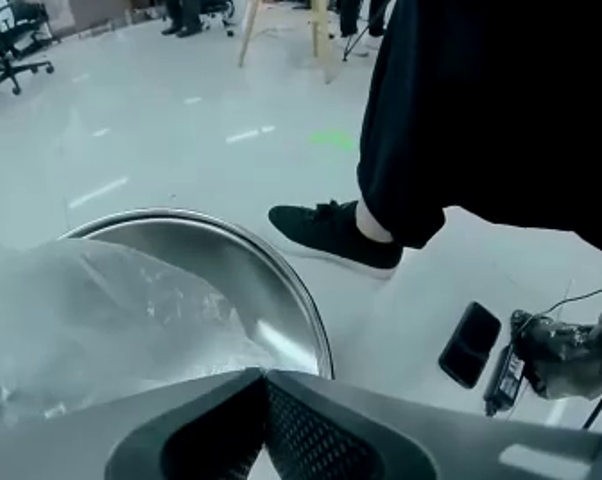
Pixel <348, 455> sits 0.065 meters from the camera.
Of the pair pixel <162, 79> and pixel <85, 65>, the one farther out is pixel <85, 65>.
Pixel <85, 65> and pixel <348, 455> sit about 2.511 meters from each other.
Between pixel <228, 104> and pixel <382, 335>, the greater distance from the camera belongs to pixel <228, 104>.
